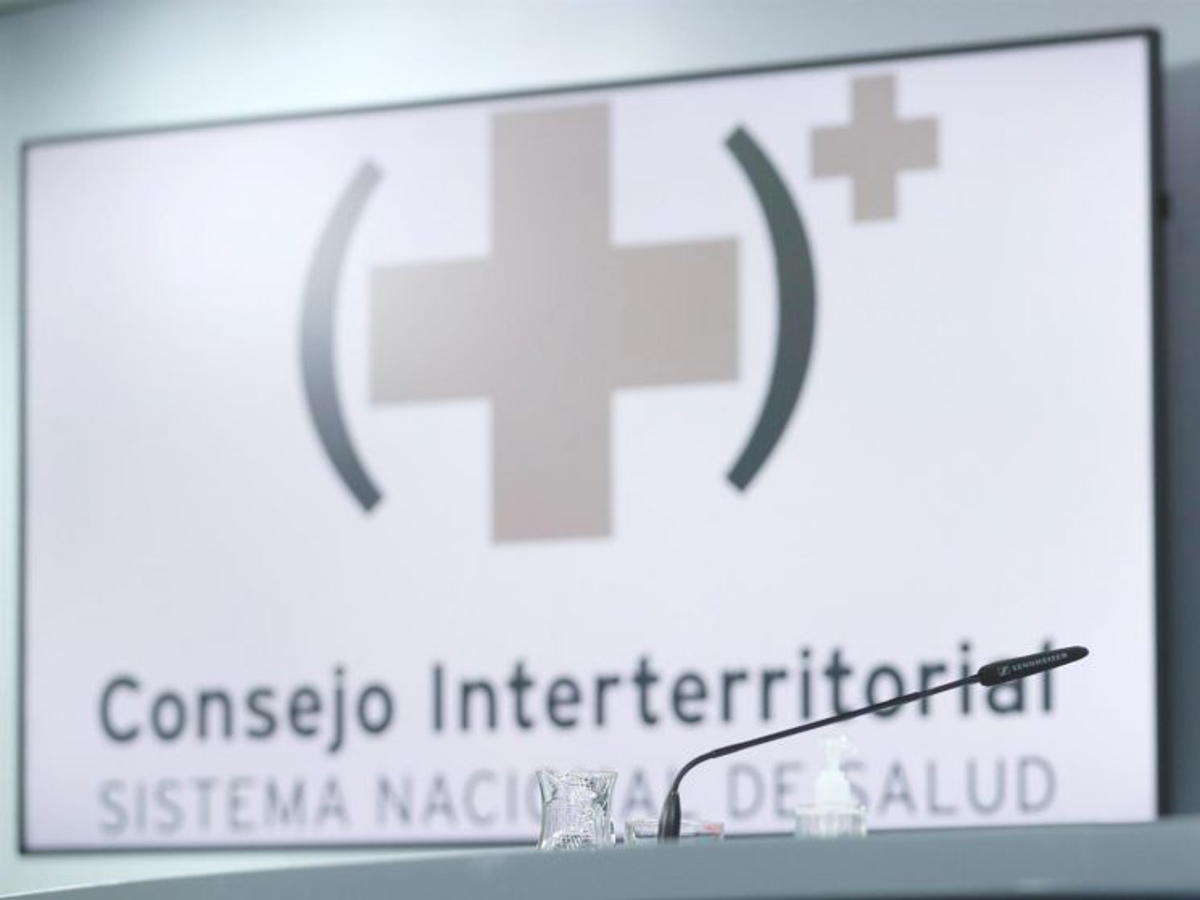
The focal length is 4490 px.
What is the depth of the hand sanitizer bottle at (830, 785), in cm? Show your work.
Endpoints: (830, 732), (830, 838)
Real size ~ 9.9 cm
Size in pixels = 838 - 732 = 106 px
Depth = focal length * real size / size in pixels = 4490 * 9.9 / 106 = 419.3 cm
